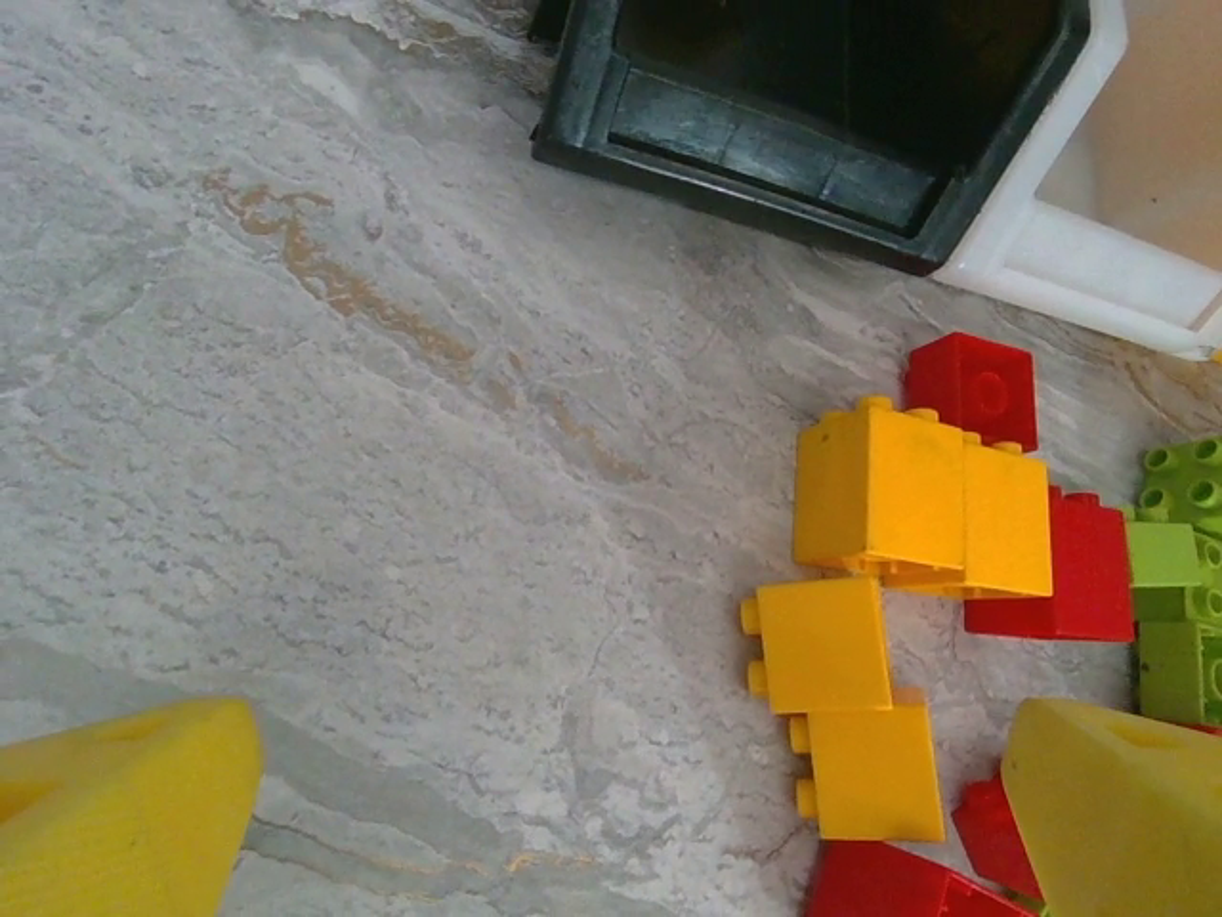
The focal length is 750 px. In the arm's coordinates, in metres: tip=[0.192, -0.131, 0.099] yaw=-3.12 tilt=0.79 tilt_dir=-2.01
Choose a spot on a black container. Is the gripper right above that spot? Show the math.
Black container: pixel (923, 134)
Going straight down, the gripper lands at: (476, 698)
Gap right in the image: about 0.112 m
Gap up in the image: about 0.154 m
Image right, in the arm's axes = (cos(yaw), sin(yaw)) = (cos(-3.12), sin(-3.12)) = (-1.000, -0.022)
Image up, in the arm's axes = (-sin(yaw), cos(yaw)) = (0.022, -1.000)
Move = gap right * image right + gap up * image up = 0.112 * (-1.000, -0.022) + 0.154 * (0.022, -1.000) = (-0.109, -0.156) m
Target = tip + move = (0.192, -0.131) + (-0.109, -0.156) = (0.083, -0.287) m
Distance to move = sqrt((-0.109)^2 + (-0.156)^2) = 0.190 m
Lined up (within 0.02 m)? 0.190 >= 0.02, so no
